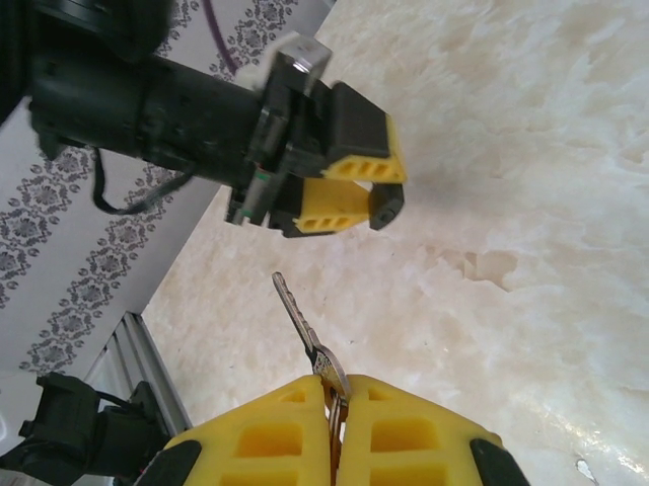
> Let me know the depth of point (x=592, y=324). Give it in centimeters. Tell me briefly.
Approximately 22.1 cm.
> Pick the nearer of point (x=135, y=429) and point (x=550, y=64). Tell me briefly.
Point (x=550, y=64), by the look of it.
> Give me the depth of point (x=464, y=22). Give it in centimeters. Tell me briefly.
The camera is 42.6 cm from point (x=464, y=22).
